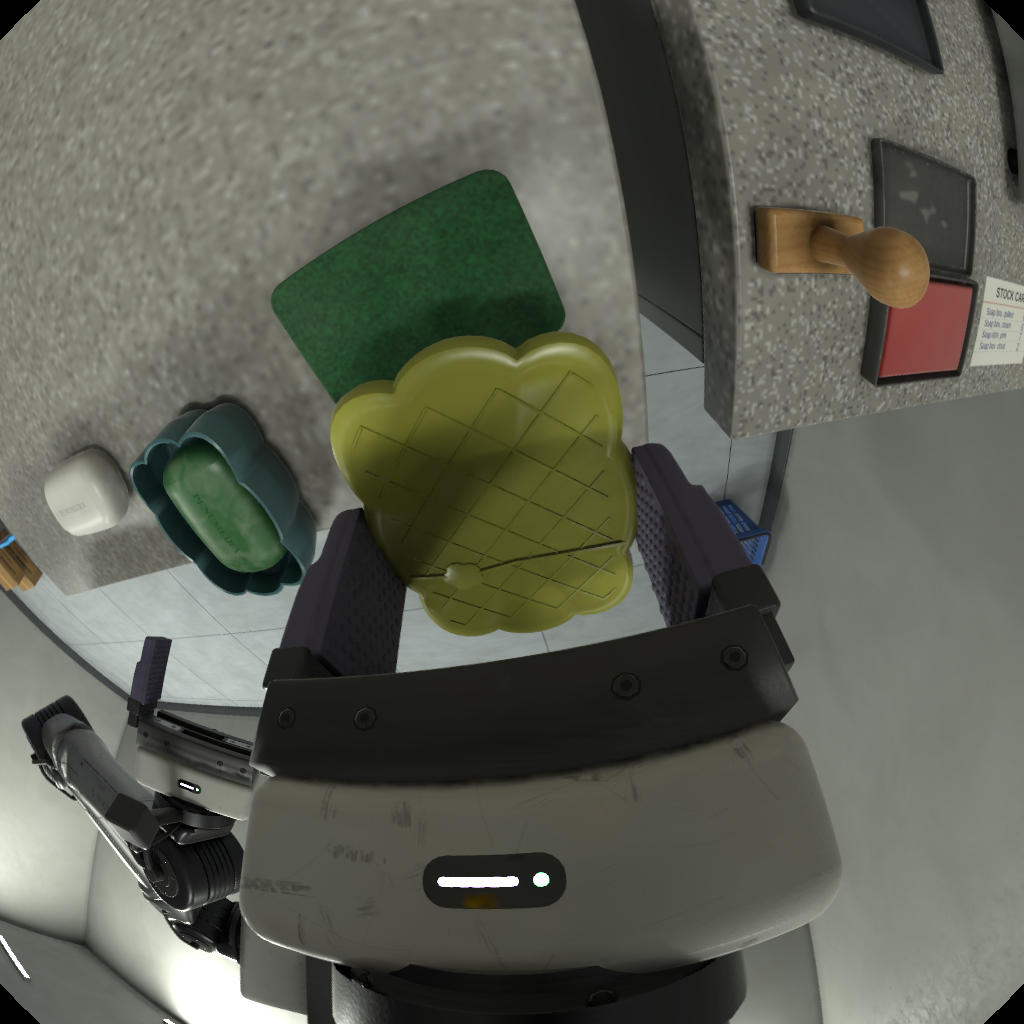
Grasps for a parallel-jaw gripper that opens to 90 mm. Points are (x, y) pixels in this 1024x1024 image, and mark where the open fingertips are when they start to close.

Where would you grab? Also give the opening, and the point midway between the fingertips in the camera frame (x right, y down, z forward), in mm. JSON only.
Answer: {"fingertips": [[66, 433], [127, 525]], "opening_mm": 82, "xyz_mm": [-282, -20, 184]}

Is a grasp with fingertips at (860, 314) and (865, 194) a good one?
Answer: Yes

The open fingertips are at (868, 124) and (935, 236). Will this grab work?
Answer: No

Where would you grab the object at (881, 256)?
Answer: [[861, 315], [867, 193]]

